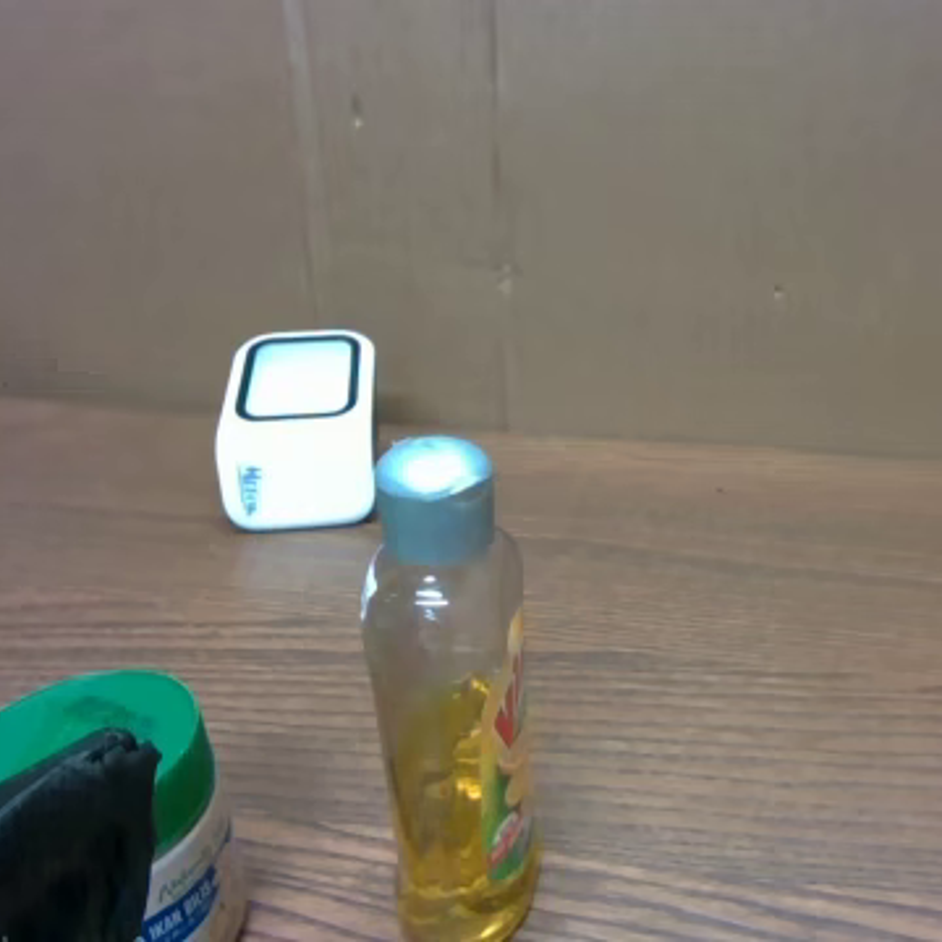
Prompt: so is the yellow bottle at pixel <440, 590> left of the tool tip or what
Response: Yes.

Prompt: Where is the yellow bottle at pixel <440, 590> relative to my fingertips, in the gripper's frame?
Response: 4.3 centimeters to the left, then 5.2 centimeters down, then 11.9 centimeters forward.

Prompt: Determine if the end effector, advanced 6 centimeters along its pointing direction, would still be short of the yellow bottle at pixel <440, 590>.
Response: Yes.

